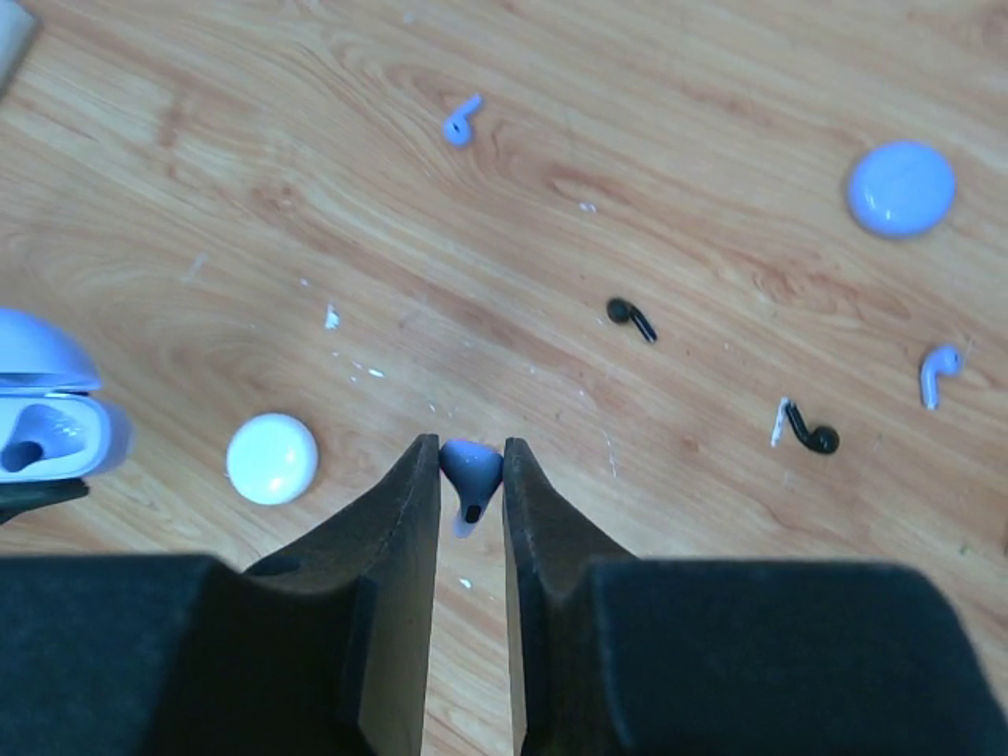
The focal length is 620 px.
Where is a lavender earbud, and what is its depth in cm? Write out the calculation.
Pixel: (942, 361)
Edges: (921, 397), (954, 347)
Size in the image = √((954 − 921)² + (397 − 347)²) = 60 px
Actual size ≈ 2.9 cm
Depth = focal length × actual size ÷ size in the image = 620 × 2.9 ÷ 60 = 30.0 cm
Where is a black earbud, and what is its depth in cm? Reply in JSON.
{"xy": [824, 440], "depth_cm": 31.2}
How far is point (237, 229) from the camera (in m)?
0.37
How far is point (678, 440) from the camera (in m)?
0.33
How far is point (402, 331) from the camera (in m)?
0.35
